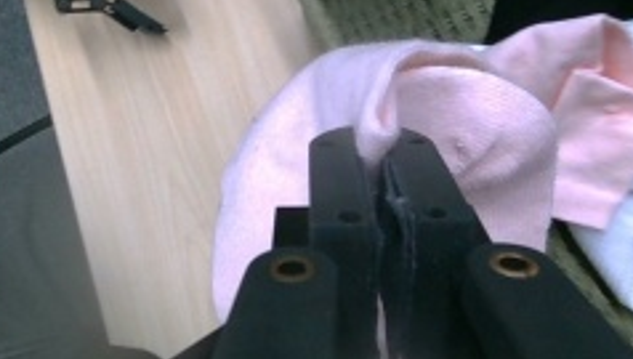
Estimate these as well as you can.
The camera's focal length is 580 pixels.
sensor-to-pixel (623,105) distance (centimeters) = 27.2
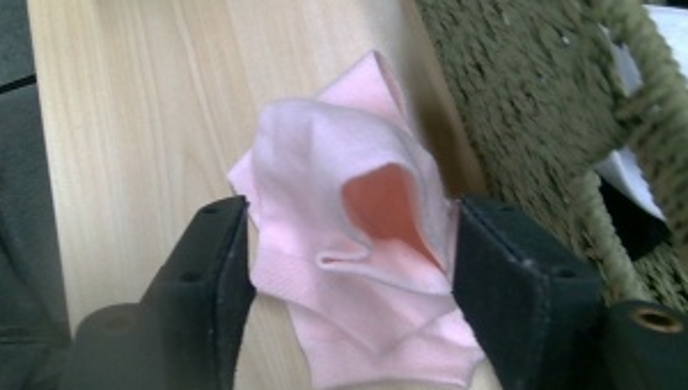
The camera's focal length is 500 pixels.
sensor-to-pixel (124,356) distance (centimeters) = 6.0
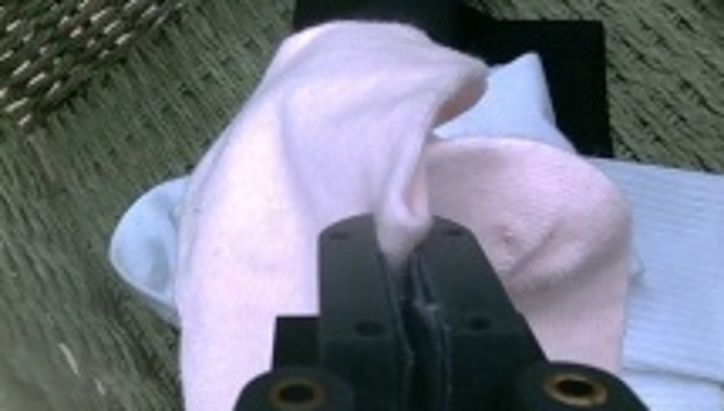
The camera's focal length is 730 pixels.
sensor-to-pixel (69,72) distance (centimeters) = 29.7
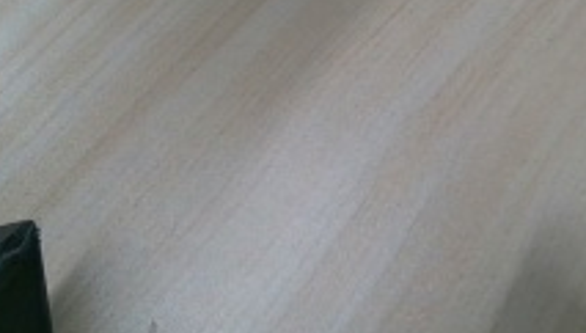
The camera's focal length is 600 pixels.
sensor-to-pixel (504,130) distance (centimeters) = 12.1
